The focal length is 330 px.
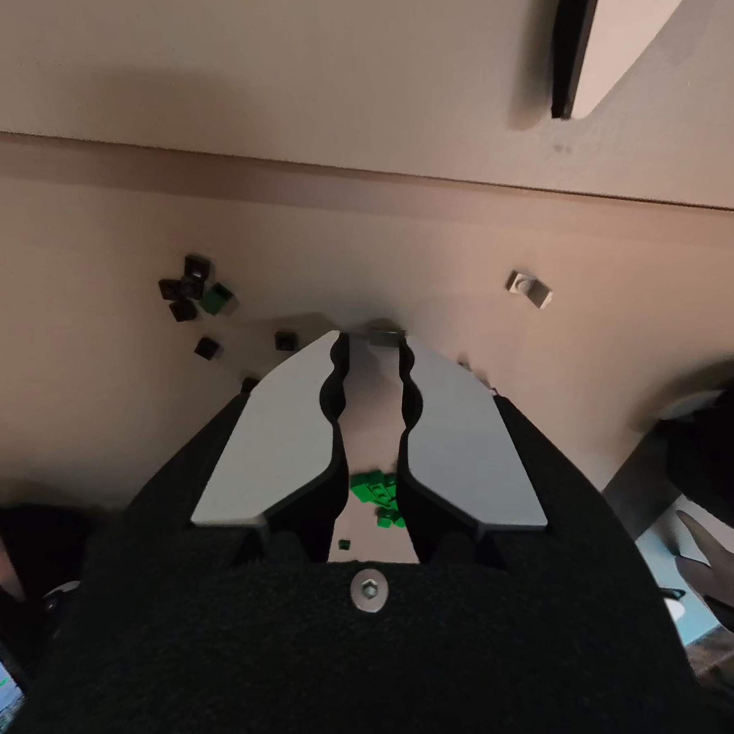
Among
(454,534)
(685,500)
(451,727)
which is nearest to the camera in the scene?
(451,727)

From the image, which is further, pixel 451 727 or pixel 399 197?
pixel 399 197

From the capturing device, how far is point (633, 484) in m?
0.199

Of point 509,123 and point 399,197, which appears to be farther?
point 399,197

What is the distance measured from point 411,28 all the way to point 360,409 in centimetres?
14.3

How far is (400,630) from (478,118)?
0.107 m

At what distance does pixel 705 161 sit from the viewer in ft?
0.274

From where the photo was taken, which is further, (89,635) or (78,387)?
(78,387)

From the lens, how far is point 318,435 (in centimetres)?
8.1

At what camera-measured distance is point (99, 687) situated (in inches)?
1.63

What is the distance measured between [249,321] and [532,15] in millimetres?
131

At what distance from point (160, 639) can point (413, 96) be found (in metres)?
0.115

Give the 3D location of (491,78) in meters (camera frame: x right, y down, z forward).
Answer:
(0.030, -0.069, 0.077)

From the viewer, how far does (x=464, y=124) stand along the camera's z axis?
0.269ft

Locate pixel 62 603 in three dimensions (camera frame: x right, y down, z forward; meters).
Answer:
(-0.160, 0.124, 0.179)

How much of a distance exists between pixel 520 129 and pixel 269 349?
0.408ft

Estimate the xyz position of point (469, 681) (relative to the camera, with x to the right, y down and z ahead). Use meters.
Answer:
(0.013, 0.039, 0.041)

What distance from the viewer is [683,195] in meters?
0.088

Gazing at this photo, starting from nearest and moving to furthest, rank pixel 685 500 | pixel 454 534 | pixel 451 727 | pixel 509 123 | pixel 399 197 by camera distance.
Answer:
pixel 451 727
pixel 454 534
pixel 509 123
pixel 399 197
pixel 685 500

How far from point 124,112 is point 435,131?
0.260 feet

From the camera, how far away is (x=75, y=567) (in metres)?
0.213

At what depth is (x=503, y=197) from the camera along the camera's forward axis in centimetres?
11.7

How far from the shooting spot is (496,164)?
0.086 meters
